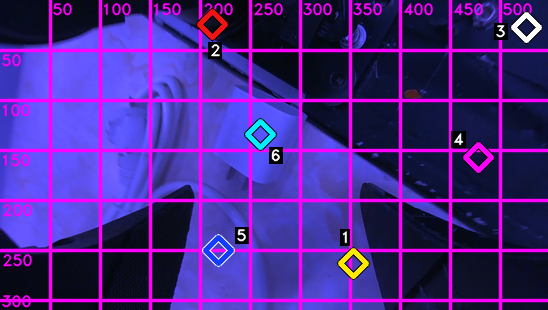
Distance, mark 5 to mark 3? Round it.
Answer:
~0.21 m
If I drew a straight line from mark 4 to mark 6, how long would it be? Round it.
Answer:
It's about 0.10 m.
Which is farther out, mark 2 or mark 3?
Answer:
Mark 2 is farther.
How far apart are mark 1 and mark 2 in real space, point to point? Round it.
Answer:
roughly 0.16 m
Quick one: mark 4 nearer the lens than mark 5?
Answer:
Yes.
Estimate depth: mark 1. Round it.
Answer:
Its depth is about 0.16 m.
